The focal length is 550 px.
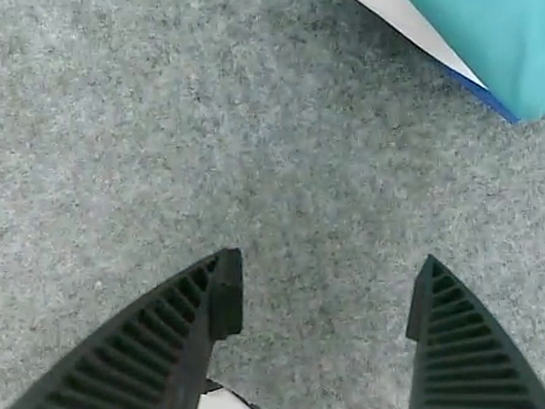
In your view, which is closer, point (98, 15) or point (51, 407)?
point (51, 407)

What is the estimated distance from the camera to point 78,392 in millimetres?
85

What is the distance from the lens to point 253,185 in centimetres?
23.3

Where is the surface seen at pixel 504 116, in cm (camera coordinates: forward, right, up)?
(22.2, 9.4, 3.6)

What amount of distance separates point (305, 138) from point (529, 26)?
0.095m

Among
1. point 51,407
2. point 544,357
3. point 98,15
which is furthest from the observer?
point 544,357

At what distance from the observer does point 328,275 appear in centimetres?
23.7

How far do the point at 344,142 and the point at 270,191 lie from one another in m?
0.038

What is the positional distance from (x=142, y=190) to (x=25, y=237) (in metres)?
0.051

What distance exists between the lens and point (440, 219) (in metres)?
0.239

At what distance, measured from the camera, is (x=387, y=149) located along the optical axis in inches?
9.22

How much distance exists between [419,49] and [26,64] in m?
0.161

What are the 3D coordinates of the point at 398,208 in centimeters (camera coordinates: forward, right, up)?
(23.7, 5.4, -0.2)

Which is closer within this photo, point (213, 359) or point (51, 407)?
point (51, 407)

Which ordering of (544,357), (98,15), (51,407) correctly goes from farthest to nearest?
(544,357) > (98,15) > (51,407)

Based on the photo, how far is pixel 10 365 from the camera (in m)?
0.236

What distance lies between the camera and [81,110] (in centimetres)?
22.4

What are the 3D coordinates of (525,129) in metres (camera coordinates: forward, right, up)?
(0.239, 0.110, 0.032)

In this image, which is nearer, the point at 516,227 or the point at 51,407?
the point at 51,407

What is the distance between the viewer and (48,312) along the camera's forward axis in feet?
0.767

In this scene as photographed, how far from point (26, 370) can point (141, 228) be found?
0.076m

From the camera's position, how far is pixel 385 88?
231 mm

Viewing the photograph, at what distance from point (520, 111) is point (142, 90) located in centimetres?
14.2
